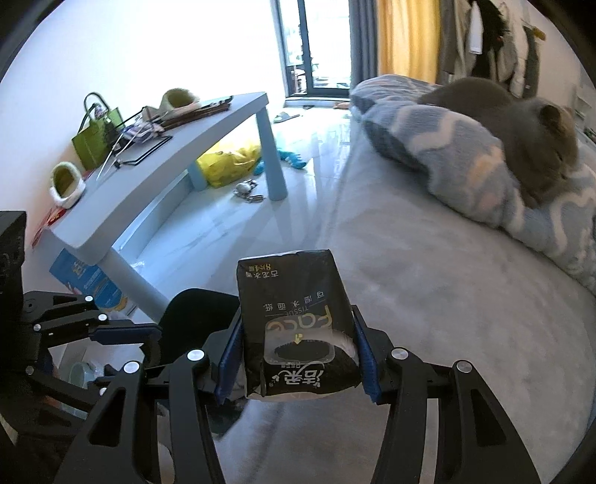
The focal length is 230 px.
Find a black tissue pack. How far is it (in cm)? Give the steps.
Pixel: (294, 316)
Edges: (242, 328), (354, 319)
Apparent size = sqrt((354 - 242)^2 + (328 - 319)^2) = 112 px
Real size: about 5.1 cm
Depth = focal length * real size / apparent size = 230 * 5.1 / 112 = 10.5 cm
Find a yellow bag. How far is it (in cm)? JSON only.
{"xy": [226, 163], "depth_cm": 101.3}
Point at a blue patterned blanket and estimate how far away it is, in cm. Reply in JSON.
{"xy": [446, 156], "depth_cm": 17.0}
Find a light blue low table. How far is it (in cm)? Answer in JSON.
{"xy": [157, 160], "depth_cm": 37.4}
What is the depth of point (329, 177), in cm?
102.6
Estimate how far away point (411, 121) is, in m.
0.189
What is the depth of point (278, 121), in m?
1.581
